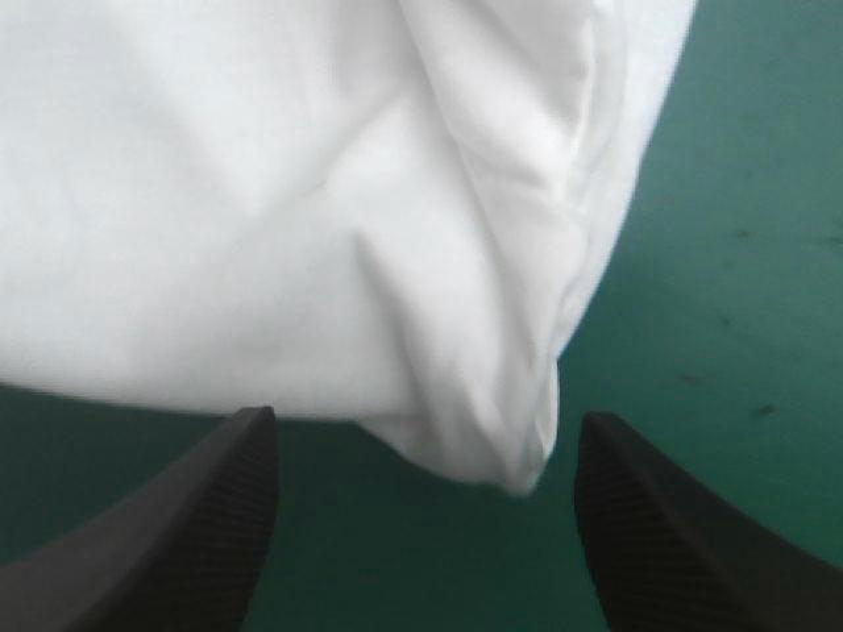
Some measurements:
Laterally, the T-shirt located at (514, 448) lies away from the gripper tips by 1.9 centimeters right.
